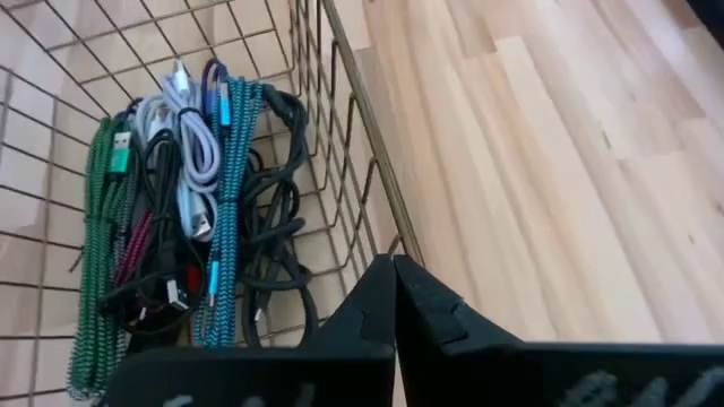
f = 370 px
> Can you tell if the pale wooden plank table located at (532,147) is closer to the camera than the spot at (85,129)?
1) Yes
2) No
1
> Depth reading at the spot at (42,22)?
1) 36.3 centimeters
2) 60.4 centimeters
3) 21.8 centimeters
1
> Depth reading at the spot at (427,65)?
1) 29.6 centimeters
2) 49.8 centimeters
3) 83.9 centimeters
1
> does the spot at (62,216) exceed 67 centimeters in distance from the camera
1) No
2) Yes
1
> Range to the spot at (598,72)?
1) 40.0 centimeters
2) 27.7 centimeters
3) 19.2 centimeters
2
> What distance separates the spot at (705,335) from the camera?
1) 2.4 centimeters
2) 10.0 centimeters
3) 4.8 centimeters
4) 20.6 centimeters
4
